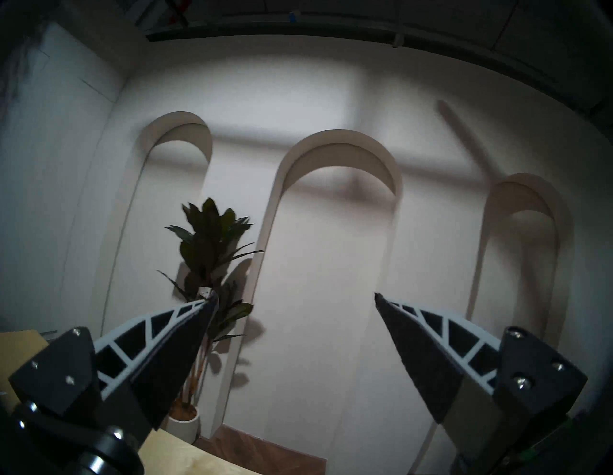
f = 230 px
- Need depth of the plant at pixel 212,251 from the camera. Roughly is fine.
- about 124 cm
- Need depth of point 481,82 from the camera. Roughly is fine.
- about 137 cm
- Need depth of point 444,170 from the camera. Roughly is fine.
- about 134 cm
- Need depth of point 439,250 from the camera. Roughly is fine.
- about 128 cm
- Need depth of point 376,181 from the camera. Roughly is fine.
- about 158 cm
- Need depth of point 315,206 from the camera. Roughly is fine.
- about 162 cm
